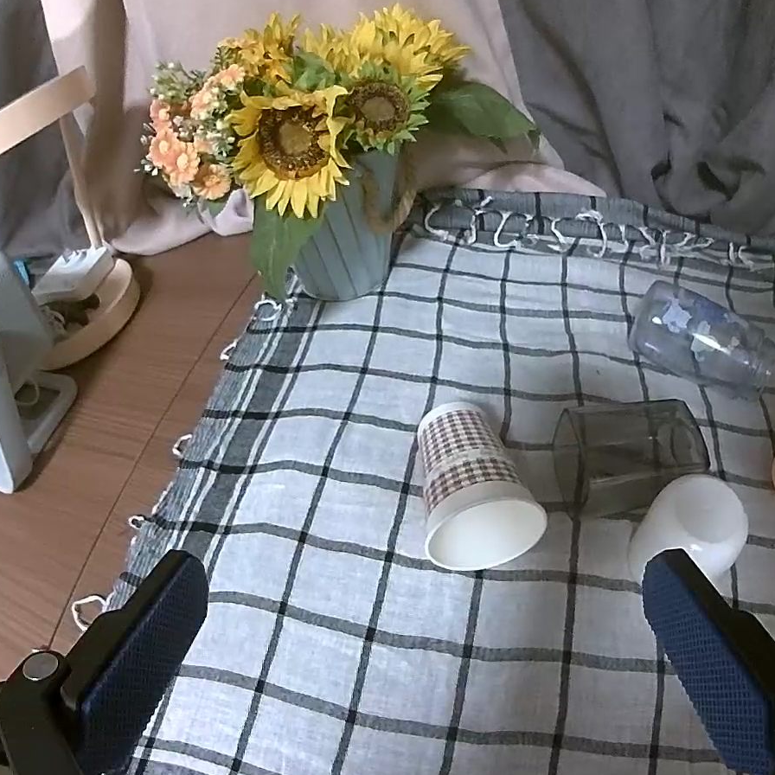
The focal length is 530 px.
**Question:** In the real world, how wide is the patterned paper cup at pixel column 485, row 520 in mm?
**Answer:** 58 millimetres.

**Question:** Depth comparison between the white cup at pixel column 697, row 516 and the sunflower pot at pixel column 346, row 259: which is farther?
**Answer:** The sunflower pot.

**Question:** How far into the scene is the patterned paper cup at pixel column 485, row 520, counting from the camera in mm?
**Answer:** 299 millimetres.

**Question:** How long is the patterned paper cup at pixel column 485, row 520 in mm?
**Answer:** 103 millimetres.

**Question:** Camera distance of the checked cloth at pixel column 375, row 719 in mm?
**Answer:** 268 millimetres.

